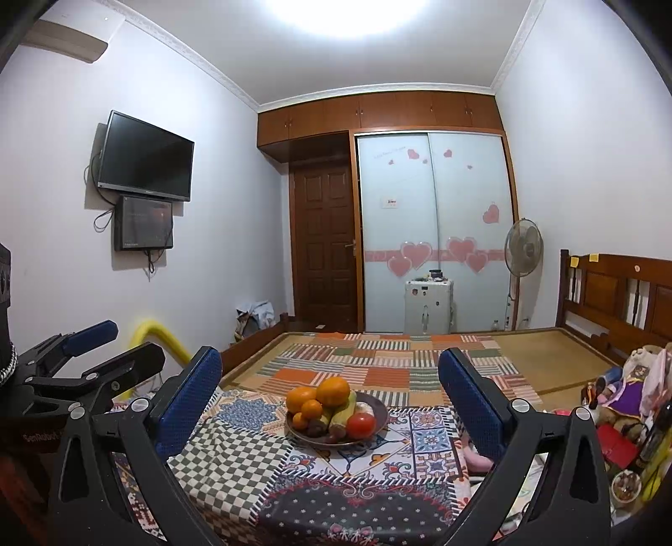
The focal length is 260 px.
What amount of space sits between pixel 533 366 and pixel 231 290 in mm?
2190

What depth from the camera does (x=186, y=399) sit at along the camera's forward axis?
0.080m

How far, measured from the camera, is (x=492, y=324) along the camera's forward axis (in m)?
2.046

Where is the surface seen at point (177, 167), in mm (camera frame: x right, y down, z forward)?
(-957, -709, 1345)

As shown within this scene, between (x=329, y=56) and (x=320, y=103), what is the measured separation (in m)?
0.655

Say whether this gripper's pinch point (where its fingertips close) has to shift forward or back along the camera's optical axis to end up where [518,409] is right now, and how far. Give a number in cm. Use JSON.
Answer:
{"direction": "back", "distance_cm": 6.8}

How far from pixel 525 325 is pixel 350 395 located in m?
2.140

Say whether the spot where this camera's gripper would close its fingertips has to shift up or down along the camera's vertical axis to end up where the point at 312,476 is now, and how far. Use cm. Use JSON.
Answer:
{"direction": "down", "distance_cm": 26.2}

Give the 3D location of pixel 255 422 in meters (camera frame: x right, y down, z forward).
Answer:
(-0.148, 0.293, 0.459)

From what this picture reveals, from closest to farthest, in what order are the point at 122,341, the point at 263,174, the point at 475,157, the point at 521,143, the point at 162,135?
the point at 122,341 < the point at 162,135 < the point at 521,143 < the point at 475,157 < the point at 263,174

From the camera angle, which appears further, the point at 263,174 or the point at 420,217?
the point at 263,174

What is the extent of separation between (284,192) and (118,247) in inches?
93.45

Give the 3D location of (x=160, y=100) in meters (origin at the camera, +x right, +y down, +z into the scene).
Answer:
(-1.110, -1.182, 1.140)

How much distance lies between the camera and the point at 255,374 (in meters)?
1.070

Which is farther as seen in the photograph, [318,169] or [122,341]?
[318,169]

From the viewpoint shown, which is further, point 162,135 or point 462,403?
point 162,135

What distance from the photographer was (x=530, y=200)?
161.1 cm

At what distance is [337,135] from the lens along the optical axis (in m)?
2.299

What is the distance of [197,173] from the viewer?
1.644 meters

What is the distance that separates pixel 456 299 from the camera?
2.142 metres

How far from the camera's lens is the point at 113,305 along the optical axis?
1.008 m

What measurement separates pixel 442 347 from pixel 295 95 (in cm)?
268.8

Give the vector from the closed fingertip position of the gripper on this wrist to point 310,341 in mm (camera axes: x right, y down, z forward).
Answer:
(-106, 334, 1374)

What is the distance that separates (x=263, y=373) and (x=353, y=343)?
54.9 centimetres

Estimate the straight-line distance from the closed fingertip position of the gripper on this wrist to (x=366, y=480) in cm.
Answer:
31.2

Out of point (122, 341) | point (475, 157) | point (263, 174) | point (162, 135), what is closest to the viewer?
point (122, 341)

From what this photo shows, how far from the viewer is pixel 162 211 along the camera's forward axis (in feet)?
4.187
